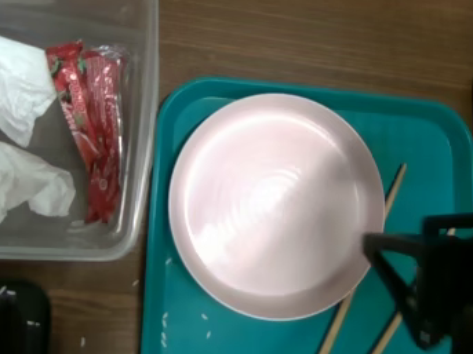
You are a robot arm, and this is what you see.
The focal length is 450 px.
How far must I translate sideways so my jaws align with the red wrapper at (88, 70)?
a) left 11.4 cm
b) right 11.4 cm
a
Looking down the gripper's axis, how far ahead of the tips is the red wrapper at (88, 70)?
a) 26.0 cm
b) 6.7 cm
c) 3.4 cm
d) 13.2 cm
a
